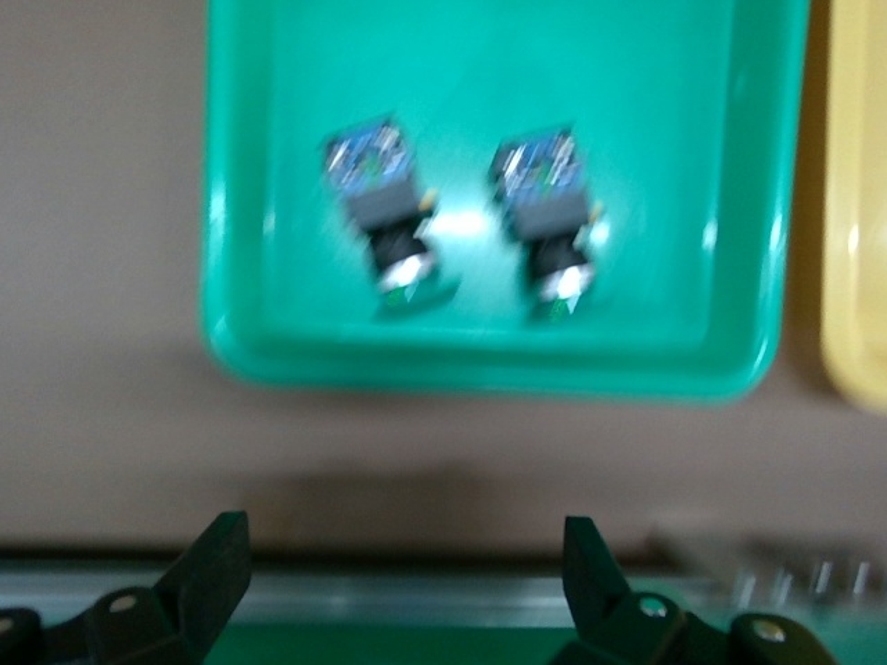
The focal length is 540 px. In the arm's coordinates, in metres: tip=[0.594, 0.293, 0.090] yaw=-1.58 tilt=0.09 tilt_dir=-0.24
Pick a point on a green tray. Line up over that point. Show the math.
Green tray: at (675, 93)
Going straight down, the gripper lands at: (419, 453)
Gap right in the picture: about 0.123 m
Gap up in the picture: about 0.169 m
Picture right, in the arm's axes = (cos(yaw), sin(yaw)) = (cos(-1.58), sin(-1.58)) = (-0.009, -1.000)
Picture up, in the arm's axes = (-sin(yaw), cos(yaw)) = (1.000, -0.009)
Move = gap right * picture right + gap up * picture up = 0.123 * (-0.009, -1.000) + 0.169 * (1.000, -0.009) = (0.168, -0.125) m
Target = tip + move = (0.594, 0.293) + (0.168, -0.125) = (0.762, 0.168) m
Distance to move = sqrt(0.168^2 + (-0.125)^2) = 0.209 m
Lined up before moving (within 0.02 m)? 0.209 >= 0.02, so no
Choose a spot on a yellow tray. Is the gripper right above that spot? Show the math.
Yellow tray: at (854, 290)
Going straight down, the gripper lands at: (419, 453)
Gap right in the picture: about 0.193 m
Gap up in the picture: about 0.074 m
Picture right, in the arm's axes = (cos(yaw), sin(yaw)) = (cos(-1.58), sin(-1.58)) = (-0.009, -1.000)
Picture up, in the arm's axes = (-sin(yaw), cos(yaw)) = (1.000, -0.009)
Move = gap right * picture right + gap up * picture up = 0.193 * (-0.009, -1.000) + 0.074 * (1.000, -0.009) = (0.072, -0.194) m
Target = tip + move = (0.594, 0.293) + (0.072, -0.194) = (0.666, 0.099) m
Distance to move = sqrt(0.072^2 + (-0.194)^2) = 0.207 m
Lined up (within 0.02 m)? 0.207 >= 0.02, so no
